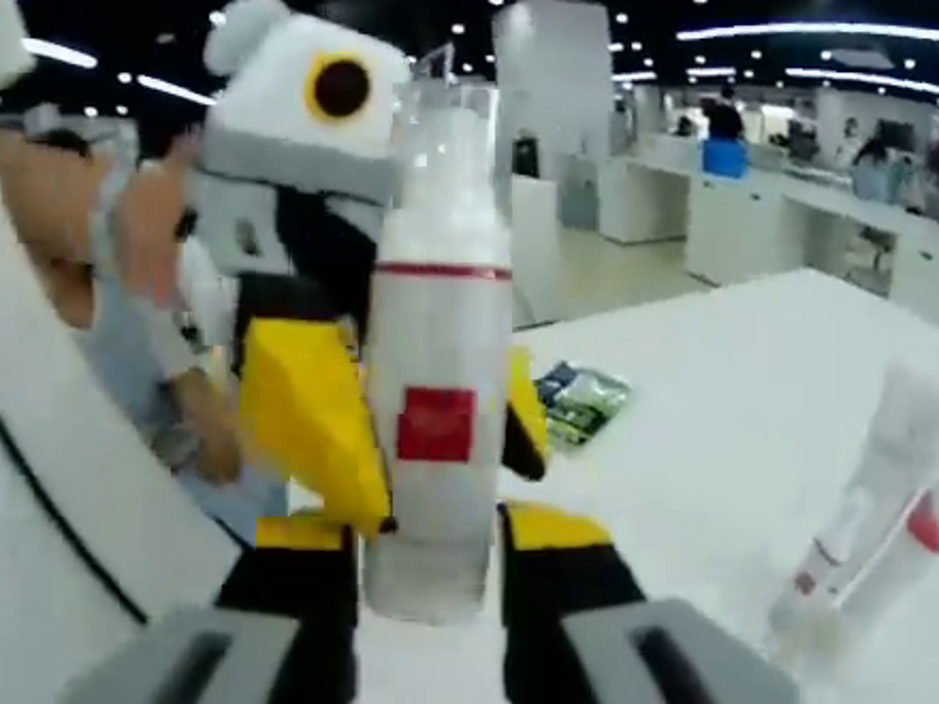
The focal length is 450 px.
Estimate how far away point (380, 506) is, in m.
0.081
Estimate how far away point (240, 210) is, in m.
0.141
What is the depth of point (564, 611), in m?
0.061
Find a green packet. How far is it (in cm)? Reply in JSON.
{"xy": [575, 400], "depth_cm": 48.4}
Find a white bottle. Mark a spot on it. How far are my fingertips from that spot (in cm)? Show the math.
Where the fingertips would meet: at (467, 490), depth ~ 12.8 cm
White bottle: at (436, 419), depth ~ 8.5 cm
Forward = object depth - fingertip depth = 8.5 - 12.8 = -4.3 cm
Right of the fingertips ~ -1.0 cm
Down from the fingertips ~ -3.4 cm
Straight-line distance = sqrt(forward**2 + right**2 + down**2) = sqrt((-4.3)**2 + (-1.0)**2 + (-3.4)**2) = 5.6 cm
